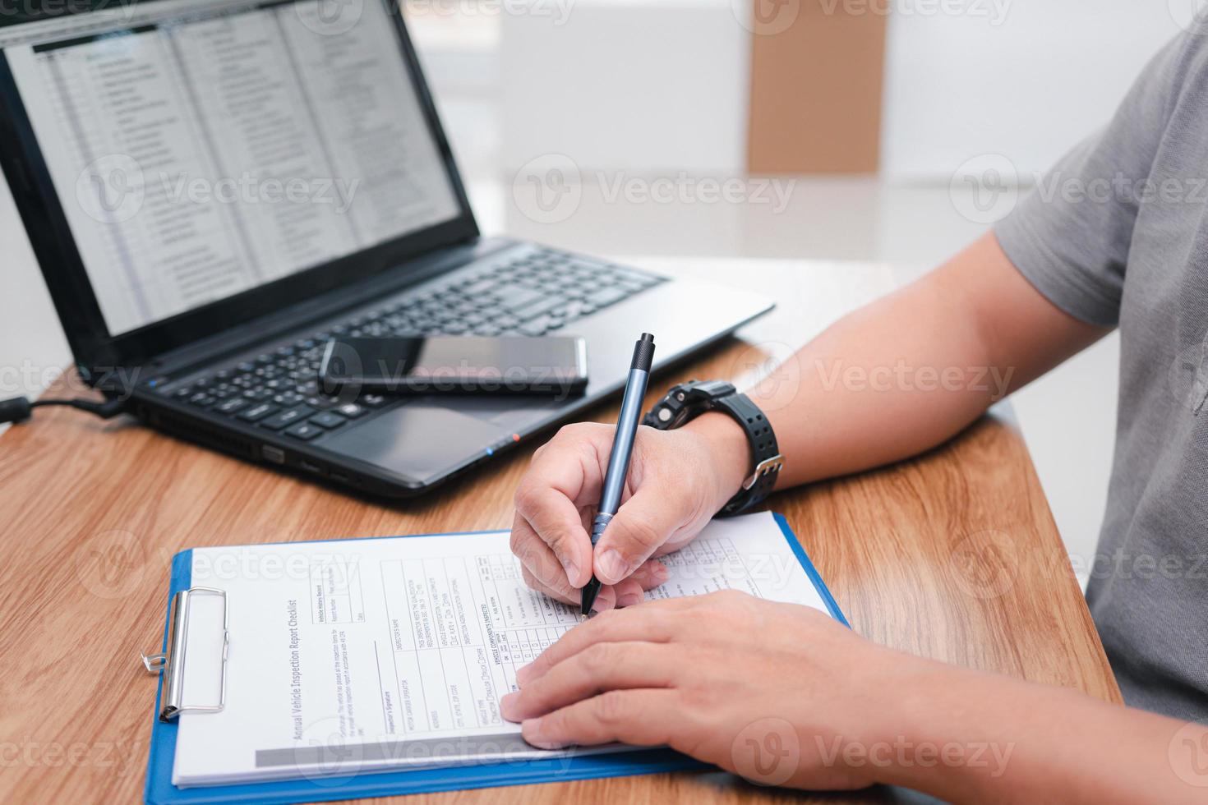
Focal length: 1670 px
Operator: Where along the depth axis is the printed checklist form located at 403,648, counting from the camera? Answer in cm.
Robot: Its depth is about 69.8 cm.
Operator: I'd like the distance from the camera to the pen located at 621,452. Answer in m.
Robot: Somewhere near 0.756 m.
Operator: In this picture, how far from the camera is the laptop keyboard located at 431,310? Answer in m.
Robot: The depth is 0.978 m.
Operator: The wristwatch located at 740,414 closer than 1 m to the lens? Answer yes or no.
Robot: yes
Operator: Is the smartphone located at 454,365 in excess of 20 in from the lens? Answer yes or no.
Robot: yes
